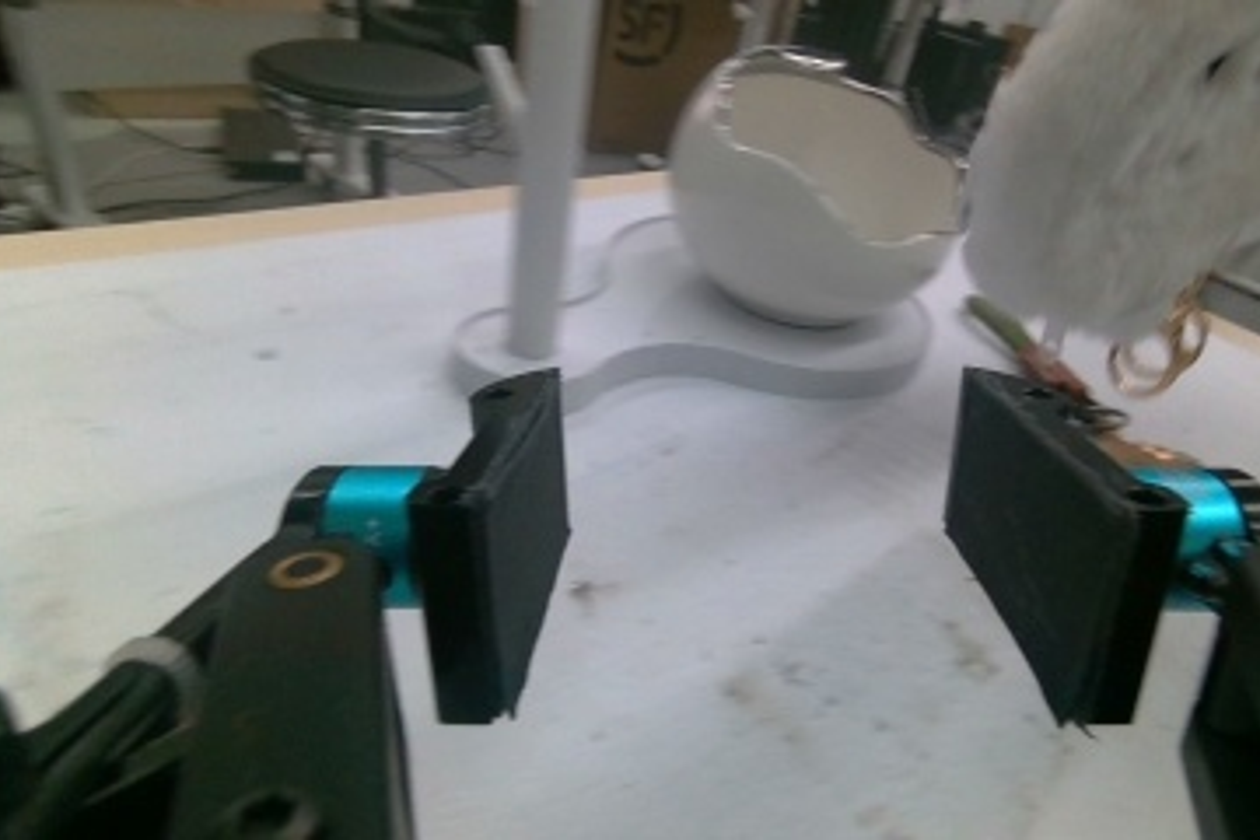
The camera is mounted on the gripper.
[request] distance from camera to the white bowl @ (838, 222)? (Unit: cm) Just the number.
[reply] 30
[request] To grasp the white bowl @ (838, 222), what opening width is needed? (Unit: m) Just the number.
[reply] 0.12
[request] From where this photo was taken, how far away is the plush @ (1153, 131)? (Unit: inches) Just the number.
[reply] 8
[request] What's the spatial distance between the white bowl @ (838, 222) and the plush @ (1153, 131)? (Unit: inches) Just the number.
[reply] 4
